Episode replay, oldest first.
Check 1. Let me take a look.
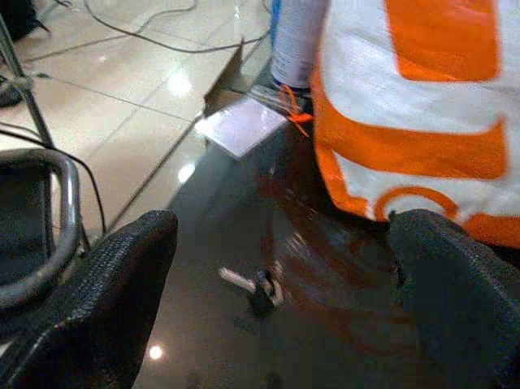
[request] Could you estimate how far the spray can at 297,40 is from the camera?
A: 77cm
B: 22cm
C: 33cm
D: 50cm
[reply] C: 33cm
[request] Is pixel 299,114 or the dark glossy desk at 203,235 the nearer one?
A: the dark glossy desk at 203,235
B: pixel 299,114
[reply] A: the dark glossy desk at 203,235
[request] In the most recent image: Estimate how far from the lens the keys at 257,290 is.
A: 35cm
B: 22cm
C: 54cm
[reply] B: 22cm
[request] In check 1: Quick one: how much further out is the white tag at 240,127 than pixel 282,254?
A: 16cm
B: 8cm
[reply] B: 8cm
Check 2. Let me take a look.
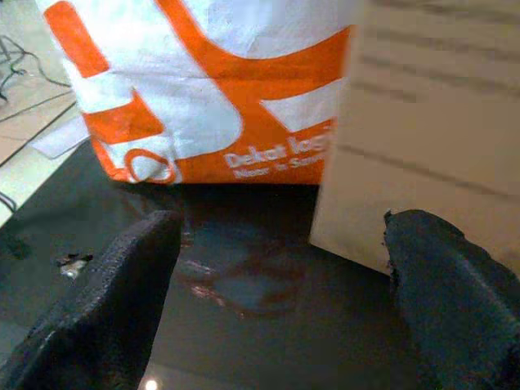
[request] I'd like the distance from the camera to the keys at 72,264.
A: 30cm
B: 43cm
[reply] A: 30cm
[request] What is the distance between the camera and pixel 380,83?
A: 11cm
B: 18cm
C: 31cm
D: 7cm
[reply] B: 18cm
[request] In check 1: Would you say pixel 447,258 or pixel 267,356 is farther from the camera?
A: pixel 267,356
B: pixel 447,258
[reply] A: pixel 267,356
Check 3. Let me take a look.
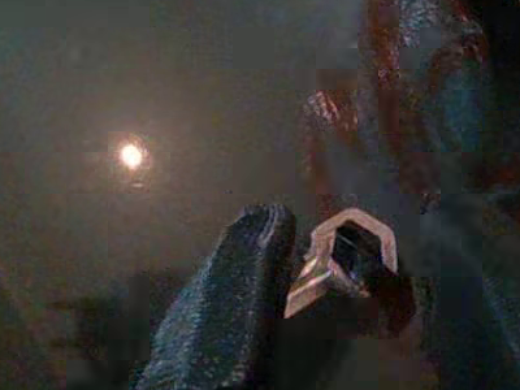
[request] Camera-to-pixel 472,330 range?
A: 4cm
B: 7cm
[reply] B: 7cm
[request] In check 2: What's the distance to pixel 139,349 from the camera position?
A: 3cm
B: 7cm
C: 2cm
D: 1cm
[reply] B: 7cm
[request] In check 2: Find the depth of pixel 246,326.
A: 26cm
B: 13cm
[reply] A: 26cm
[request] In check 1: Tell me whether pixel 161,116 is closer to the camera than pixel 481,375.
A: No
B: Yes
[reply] A: No
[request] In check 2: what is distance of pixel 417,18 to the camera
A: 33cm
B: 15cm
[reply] B: 15cm
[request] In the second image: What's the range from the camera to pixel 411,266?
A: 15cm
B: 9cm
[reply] B: 9cm
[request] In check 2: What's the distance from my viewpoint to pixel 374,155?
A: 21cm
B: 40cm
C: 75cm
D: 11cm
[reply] A: 21cm
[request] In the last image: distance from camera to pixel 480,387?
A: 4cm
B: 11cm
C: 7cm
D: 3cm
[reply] C: 7cm
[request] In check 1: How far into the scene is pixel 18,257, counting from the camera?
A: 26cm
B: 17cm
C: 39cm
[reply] C: 39cm
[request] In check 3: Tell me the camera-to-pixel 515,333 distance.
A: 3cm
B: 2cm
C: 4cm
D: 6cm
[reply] D: 6cm
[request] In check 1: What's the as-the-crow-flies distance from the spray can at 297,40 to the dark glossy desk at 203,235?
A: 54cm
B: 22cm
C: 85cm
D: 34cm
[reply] B: 22cm
